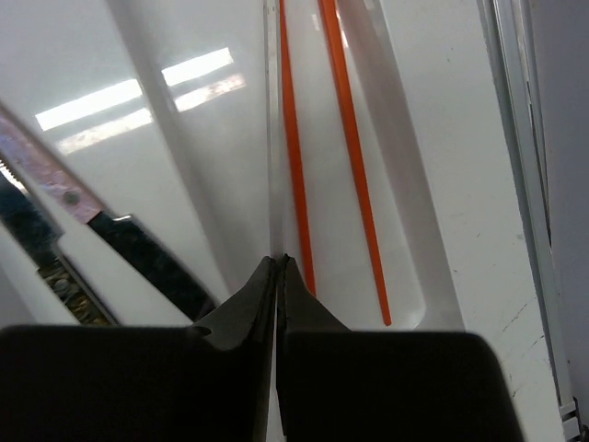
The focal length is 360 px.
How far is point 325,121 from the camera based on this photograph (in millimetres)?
180

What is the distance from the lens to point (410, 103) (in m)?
0.187

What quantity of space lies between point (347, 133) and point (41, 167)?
14.3 centimetres

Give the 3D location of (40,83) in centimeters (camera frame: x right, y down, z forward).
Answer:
(-10.8, -6.1, 15.2)

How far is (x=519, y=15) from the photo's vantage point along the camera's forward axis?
0.683ft

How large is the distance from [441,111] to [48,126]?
191 mm

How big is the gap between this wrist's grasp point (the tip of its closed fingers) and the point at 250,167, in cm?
5.7

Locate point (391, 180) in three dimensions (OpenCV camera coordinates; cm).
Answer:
(5.2, -2.5, 19.5)

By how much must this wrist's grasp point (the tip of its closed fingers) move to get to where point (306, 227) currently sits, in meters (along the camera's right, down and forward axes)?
(0.012, -0.016, 0.042)

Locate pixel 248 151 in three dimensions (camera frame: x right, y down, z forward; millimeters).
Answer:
(-22, -37, 177)

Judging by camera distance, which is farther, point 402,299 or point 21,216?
point 402,299

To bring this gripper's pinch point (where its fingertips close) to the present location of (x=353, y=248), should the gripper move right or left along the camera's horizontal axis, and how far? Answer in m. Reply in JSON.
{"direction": "right", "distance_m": 0.039}

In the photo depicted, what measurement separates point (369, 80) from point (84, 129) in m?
0.136

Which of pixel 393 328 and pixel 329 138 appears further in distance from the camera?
pixel 393 328

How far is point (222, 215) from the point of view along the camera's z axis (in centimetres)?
18.2

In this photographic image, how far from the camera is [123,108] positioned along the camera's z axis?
0.161 meters

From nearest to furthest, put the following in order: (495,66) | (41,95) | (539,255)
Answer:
1. (41,95)
2. (495,66)
3. (539,255)

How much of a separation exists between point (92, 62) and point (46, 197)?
0.064 meters

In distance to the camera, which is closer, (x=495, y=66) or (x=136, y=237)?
(x=136, y=237)

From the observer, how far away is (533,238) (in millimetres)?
247

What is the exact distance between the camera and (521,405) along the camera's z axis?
0.866 feet

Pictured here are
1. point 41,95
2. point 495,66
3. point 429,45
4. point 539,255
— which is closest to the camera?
point 41,95

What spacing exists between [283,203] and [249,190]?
19 mm

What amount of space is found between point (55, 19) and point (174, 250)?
0.110 metres

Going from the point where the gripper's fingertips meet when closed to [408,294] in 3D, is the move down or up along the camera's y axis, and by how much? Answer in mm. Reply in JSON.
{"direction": "down", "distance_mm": 24}

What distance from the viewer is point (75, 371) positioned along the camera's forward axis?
31mm

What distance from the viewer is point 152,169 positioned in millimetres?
170
